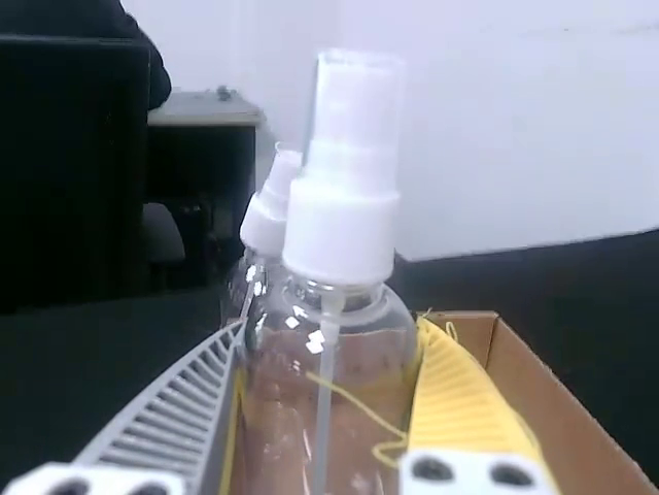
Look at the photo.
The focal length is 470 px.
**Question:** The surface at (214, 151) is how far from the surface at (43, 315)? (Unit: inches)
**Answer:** About 48.7 in.

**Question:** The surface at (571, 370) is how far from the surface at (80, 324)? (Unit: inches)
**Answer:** About 13.7 in.

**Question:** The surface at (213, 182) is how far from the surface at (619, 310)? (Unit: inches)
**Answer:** About 52.8 in.

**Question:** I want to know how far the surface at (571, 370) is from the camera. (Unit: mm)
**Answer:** It's 325 mm away.

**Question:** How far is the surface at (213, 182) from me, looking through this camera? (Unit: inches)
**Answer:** Its depth is about 61.8 in.

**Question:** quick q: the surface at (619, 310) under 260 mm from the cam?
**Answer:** No

